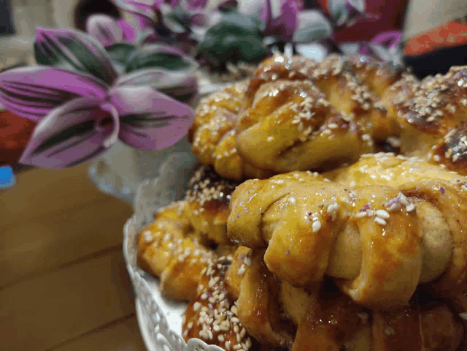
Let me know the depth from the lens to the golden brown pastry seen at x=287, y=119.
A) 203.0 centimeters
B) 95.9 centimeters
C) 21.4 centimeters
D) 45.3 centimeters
C

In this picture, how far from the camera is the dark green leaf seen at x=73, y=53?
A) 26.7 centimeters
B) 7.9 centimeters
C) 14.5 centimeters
A

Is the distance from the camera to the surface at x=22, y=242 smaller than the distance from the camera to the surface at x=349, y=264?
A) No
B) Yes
A

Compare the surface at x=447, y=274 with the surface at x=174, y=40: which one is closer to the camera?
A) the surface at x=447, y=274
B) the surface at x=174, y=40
A

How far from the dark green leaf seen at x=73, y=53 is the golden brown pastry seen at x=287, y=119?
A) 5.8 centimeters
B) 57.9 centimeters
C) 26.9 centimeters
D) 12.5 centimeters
D

